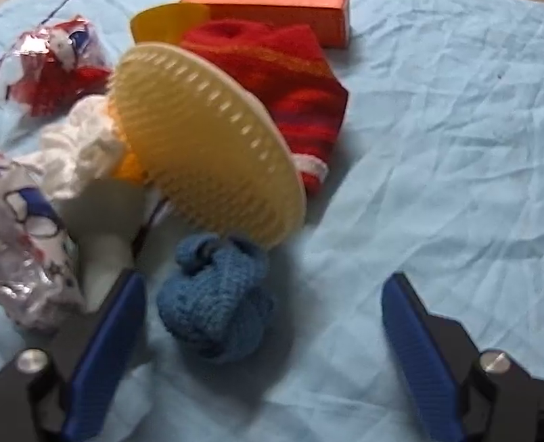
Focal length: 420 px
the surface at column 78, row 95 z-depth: 0.200 m
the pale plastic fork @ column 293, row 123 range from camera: not in frame
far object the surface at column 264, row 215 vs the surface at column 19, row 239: the surface at column 264, row 215
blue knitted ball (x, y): column 218, row 301
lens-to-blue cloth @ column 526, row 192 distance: 0.140 m
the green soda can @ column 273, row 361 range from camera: not in frame
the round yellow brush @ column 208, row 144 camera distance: 0.113 m
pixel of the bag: column 6, row 240
